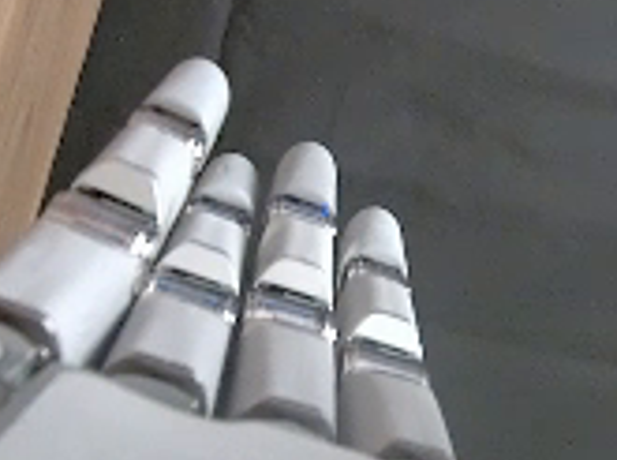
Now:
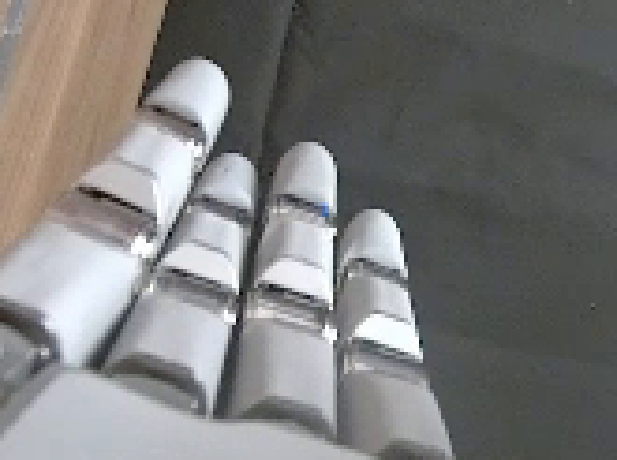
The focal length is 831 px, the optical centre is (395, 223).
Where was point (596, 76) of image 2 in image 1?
[533, 68]
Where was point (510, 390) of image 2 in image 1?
[448, 375]
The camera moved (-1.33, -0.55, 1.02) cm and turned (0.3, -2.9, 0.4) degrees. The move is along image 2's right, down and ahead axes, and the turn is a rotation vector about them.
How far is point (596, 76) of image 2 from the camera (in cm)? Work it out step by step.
Match in image 1: (533, 68)
Lens distortion: small, but non-square pixels can throw off triangulation
Estimated depth ≈ 63.4 cm
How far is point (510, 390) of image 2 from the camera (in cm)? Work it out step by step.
Match in image 1: (448, 375)
Lens distortion: small, but non-square pixels can throw off triangulation
Estimated depth ≈ 63.8 cm
